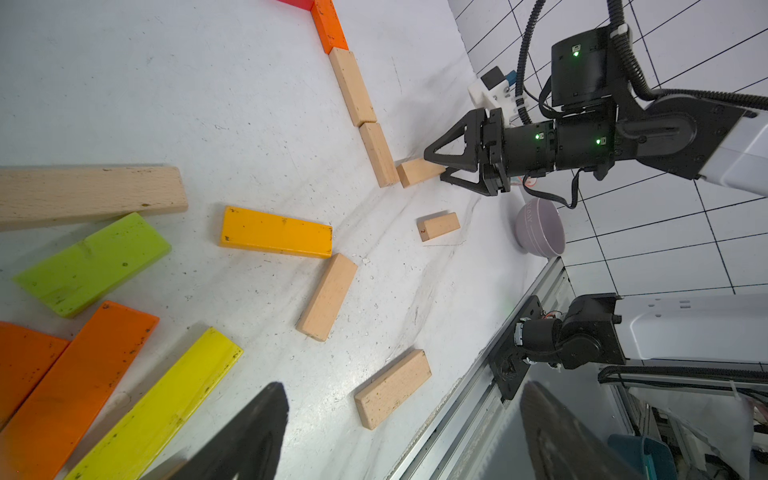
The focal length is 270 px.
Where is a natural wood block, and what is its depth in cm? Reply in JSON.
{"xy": [377, 401], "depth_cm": 25.5}
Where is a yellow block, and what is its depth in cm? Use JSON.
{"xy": [134, 442], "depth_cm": 15.4}
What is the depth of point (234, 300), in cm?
21.2
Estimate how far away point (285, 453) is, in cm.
21.1
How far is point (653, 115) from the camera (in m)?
0.239
